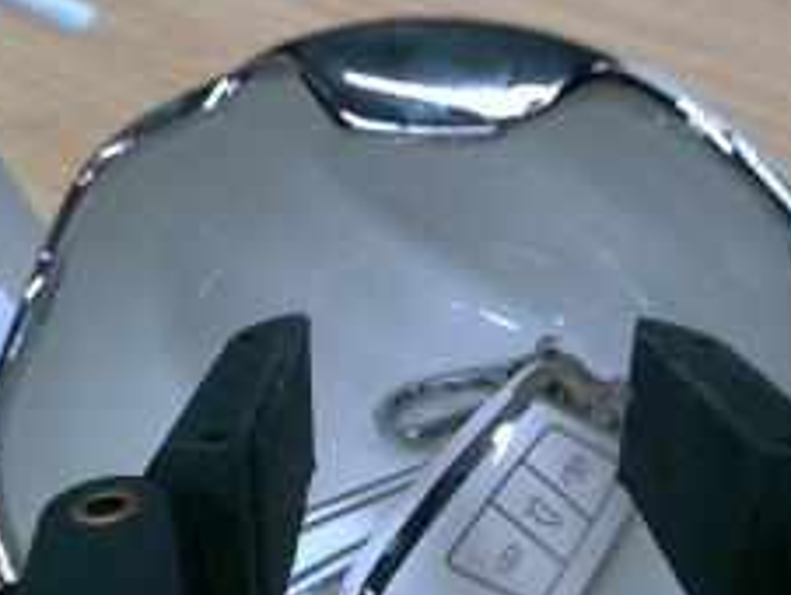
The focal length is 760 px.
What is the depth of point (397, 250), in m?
0.161
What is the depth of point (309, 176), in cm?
14.9
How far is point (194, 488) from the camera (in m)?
0.075
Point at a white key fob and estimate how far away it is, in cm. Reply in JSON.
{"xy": [474, 568], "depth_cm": 13.9}
